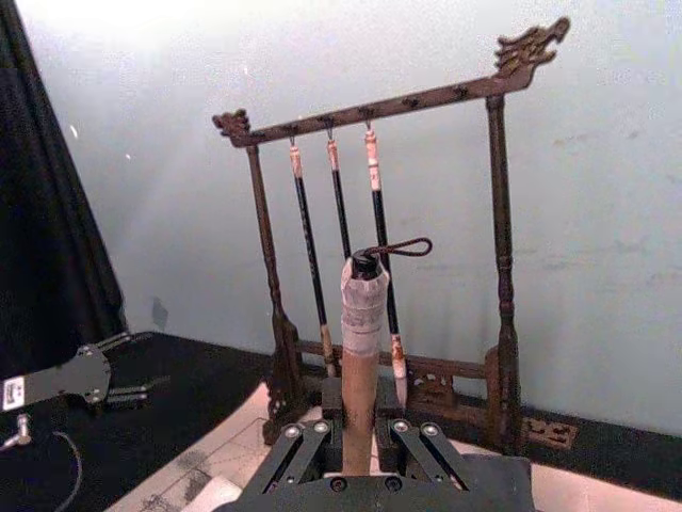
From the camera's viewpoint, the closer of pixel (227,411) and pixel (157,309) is pixel (227,411).
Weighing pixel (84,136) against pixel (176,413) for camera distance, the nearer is pixel (176,413).
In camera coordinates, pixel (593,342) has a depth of 42.1 centimeters.
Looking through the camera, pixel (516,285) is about 44.9 centimeters away.
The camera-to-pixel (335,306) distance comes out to 60.8 centimeters.
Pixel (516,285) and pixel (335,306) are 25.5 centimeters apart.
